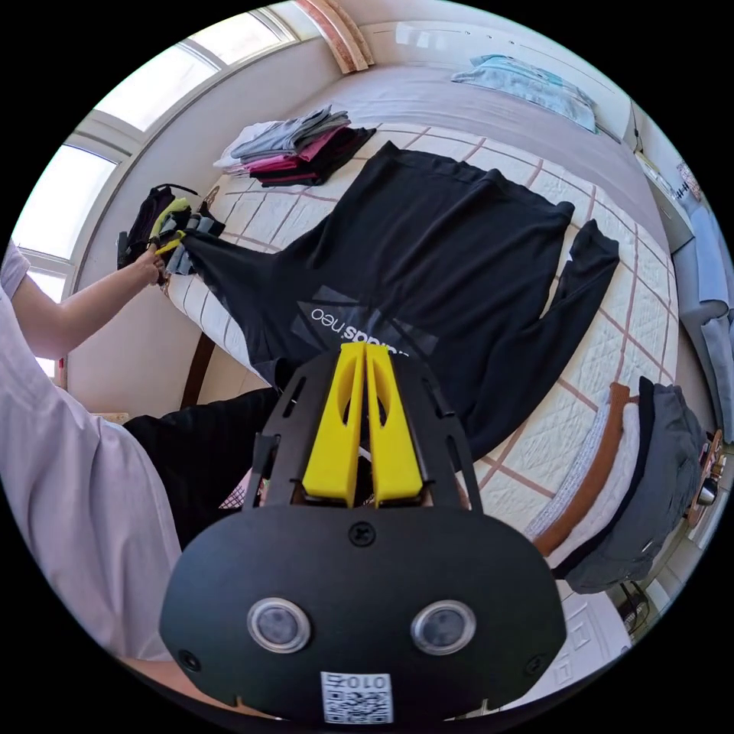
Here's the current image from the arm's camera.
How far back from the lens is point column 430, row 245, in centimeters? Leave out the unit.
37.2
Could you check which is nearer to the camera, point column 451, row 234 or point column 544, row 311?
point column 544, row 311
Is it more than 200 centimetres from the camera to point column 177, row 363? (yes/no)
No.
Quick one: point column 273, row 540 or point column 378, row 218, which is farther out from the camera?
point column 378, row 218
